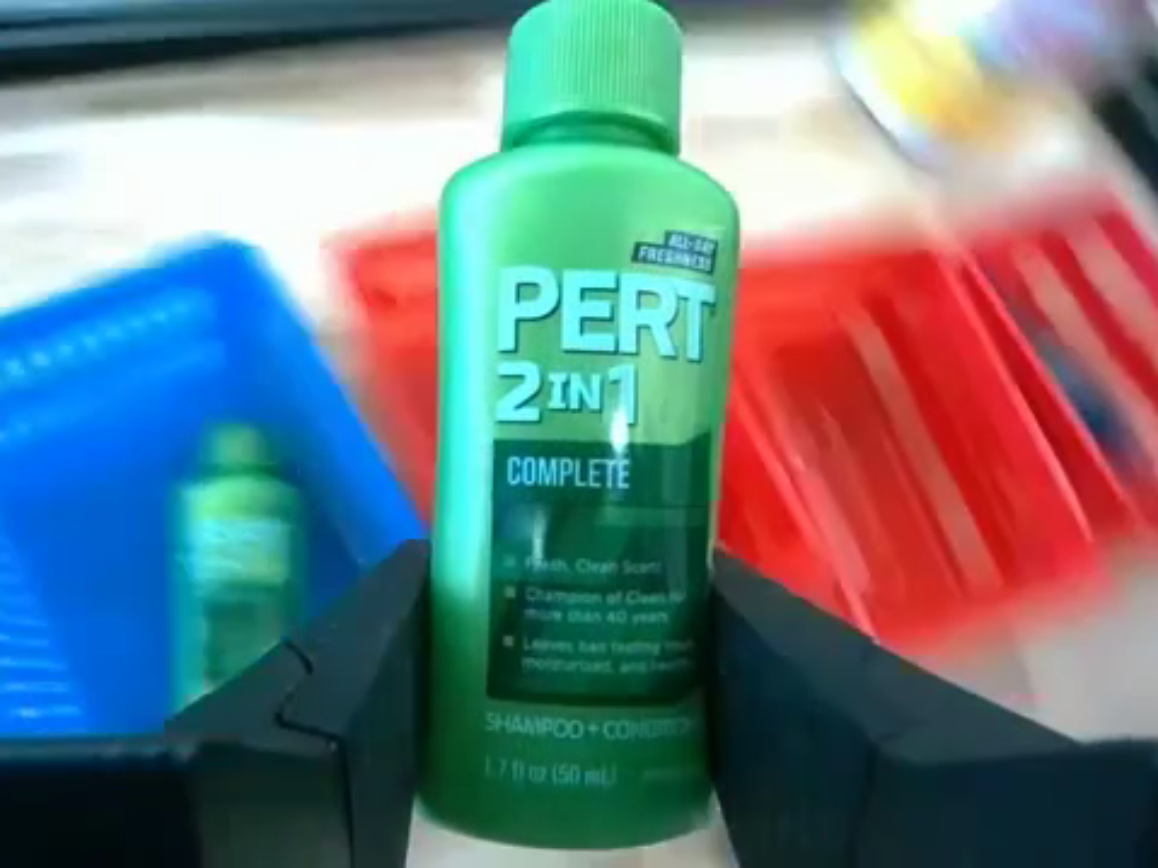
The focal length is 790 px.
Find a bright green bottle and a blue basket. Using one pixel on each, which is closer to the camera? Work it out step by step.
Bright green bottle: pixel (588, 226), depth ≈ 8.3 cm
Blue basket: pixel (30, 421), depth ≈ 24.5 cm
Comparison: 8.3 < 24.5
Closer: bright green bottle
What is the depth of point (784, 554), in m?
0.26
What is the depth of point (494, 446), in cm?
8.4
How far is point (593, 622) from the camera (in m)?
0.08
